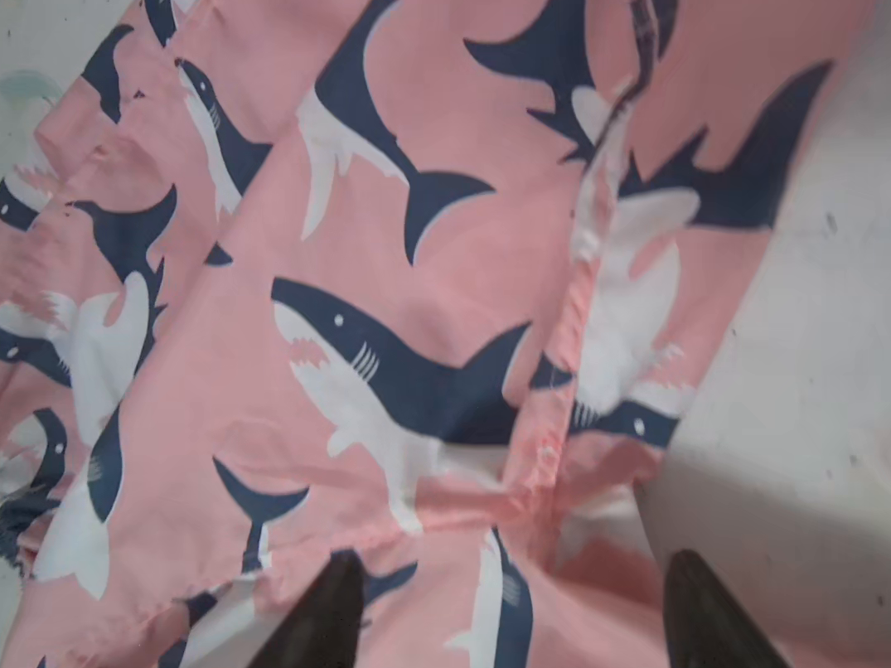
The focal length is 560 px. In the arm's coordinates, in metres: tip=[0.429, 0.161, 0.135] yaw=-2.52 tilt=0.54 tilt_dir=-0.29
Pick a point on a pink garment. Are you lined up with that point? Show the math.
Pink garment: pixel (423, 171)
Where the gripper would land: (612, 407)
Gap right in the picture: about -0.080 m
Gap up in the picture: about 0.079 m
Picture right, in the arm's axes = (cos(yaw), sin(yaw)) = (cos(-2.52), sin(-2.52)) = (-0.813, -0.582)
Picture up, in the arm's axes = (-sin(yaw), cos(yaw)) = (0.582, -0.813)
Move = gap right * picture right + gap up * picture up = -0.080 * (-0.813, -0.582) + 0.079 * (0.582, -0.813) = (0.111, -0.018) m
Goal = tip + move = (0.429, 0.161) + (0.111, -0.018) = (0.540, 0.143) m
Length of the move = sqrt(0.111^2 + (-0.018)^2) = 0.112 m
Lined up (within 0.02 m)? 0.112 >= 0.02, so no
